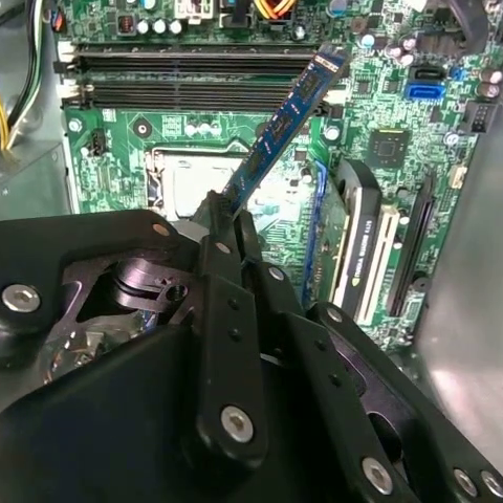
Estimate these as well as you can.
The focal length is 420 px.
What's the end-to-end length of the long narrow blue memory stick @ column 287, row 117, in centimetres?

6.5 centimetres

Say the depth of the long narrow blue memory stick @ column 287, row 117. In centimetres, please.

15.2 centimetres

